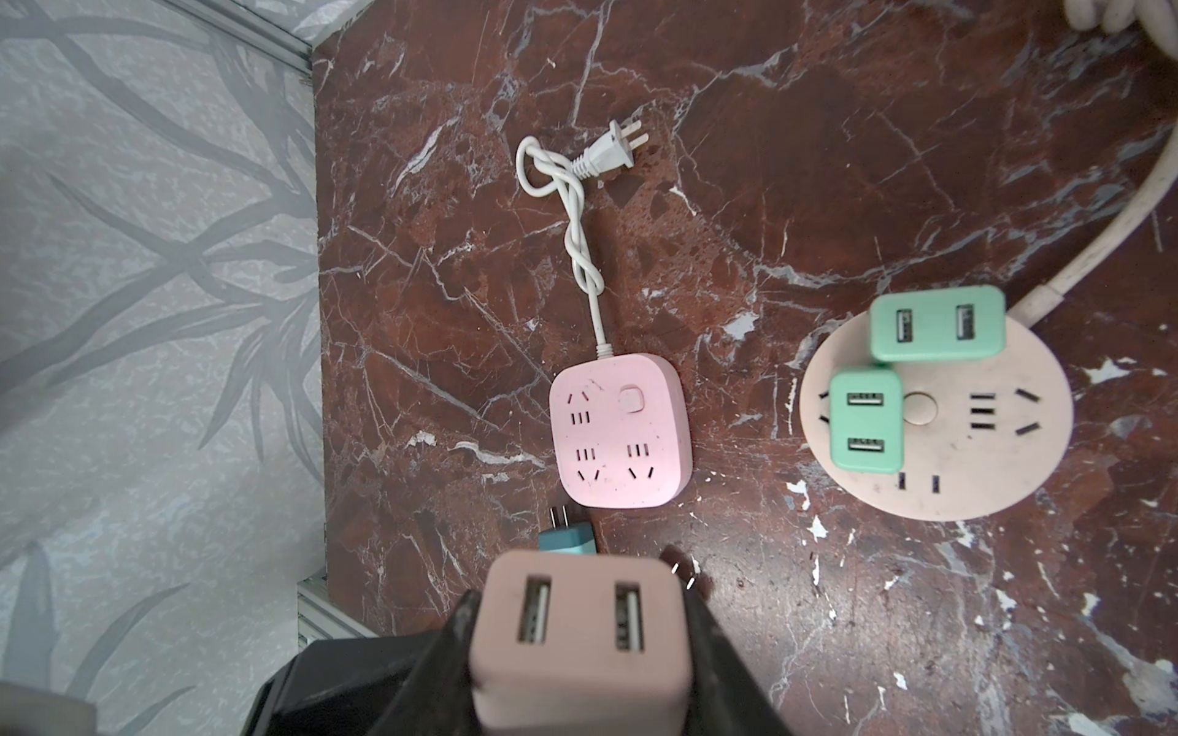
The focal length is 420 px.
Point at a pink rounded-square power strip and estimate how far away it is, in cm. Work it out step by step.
Pixel: (615, 400)
Edge pixels: (553, 441), (687, 424)
Span in the image = sqrt((687 - 553)**2 + (441 - 424)**2) = 135 px
Real span ~ 10.1 cm
Depth = focal length * real span / span in the image = 420 * 10.1 / 135 = 31.4 cm
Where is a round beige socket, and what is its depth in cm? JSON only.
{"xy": [988, 412], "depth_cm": 18.6}
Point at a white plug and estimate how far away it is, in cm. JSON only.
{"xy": [611, 151], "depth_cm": 28.9}
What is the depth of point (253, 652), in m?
0.587
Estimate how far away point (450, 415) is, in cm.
42.8
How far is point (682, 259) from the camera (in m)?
0.290
